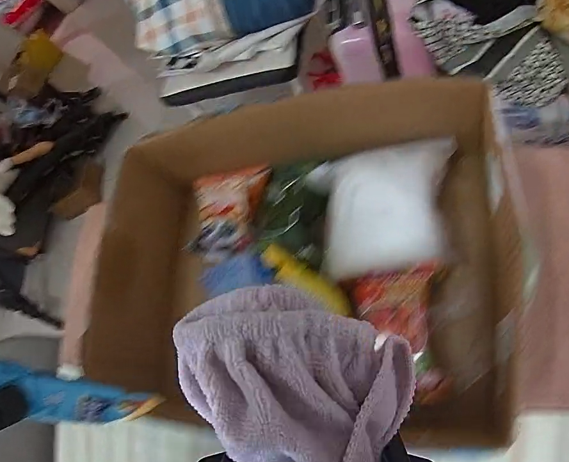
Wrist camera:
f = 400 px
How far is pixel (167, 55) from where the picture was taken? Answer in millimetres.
1090 mm
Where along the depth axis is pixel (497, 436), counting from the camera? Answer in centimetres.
18.4 cm
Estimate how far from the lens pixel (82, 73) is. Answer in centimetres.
245.4 cm
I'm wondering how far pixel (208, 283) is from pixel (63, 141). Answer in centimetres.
167.8 cm
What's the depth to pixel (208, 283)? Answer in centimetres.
32.5 cm
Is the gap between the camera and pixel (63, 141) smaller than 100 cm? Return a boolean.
false
